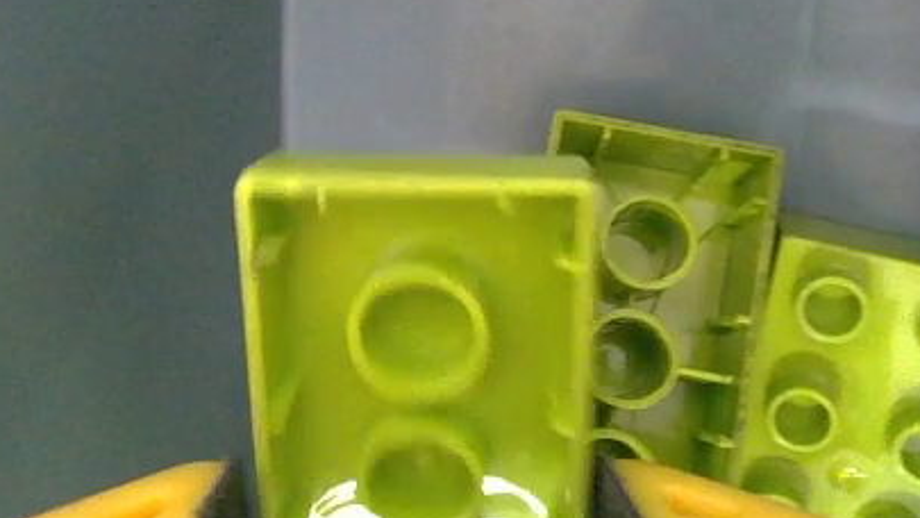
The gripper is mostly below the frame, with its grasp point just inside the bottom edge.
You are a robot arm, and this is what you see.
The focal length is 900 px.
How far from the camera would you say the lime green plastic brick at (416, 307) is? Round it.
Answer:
8 cm
